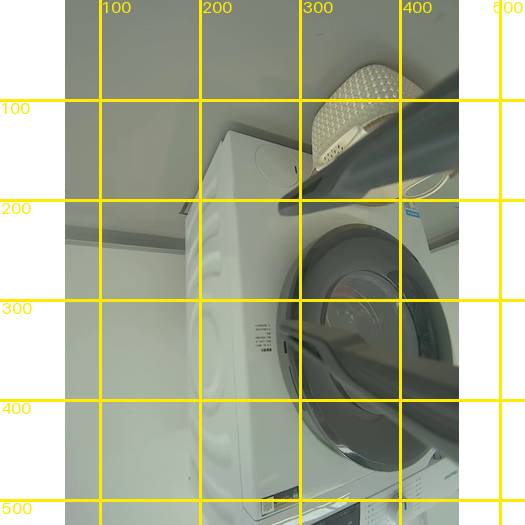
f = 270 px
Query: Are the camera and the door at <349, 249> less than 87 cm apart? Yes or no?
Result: yes
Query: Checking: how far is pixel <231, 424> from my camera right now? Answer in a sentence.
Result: From the viewpoint of this photo, pixel <231, 424> is 40.1 cm away.
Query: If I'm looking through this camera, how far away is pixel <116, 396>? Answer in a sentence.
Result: The estimated depth of pixel <116, 396> from the camera is 73.3 cm.
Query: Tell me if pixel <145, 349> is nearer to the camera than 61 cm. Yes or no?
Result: no
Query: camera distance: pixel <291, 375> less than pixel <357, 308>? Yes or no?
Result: yes
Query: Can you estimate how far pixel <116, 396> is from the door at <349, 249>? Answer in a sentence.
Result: The actual distance between the door at <349, 249> and pixel <116, 396> is close to 73.8 cm.
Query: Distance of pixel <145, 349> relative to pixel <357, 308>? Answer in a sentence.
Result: As the crow flies, pixel <357, 308> to pixel <145, 349> is 63.4 cm.
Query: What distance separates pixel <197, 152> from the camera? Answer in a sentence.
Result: The image puts pixel <197, 152> at a depth of 63.8 cm.
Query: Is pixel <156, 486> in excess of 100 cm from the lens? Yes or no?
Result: no
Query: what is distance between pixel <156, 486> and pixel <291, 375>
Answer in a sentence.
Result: The straight-line distance between pixel <156, 486> and pixel <291, 375> is 64.9 cm.
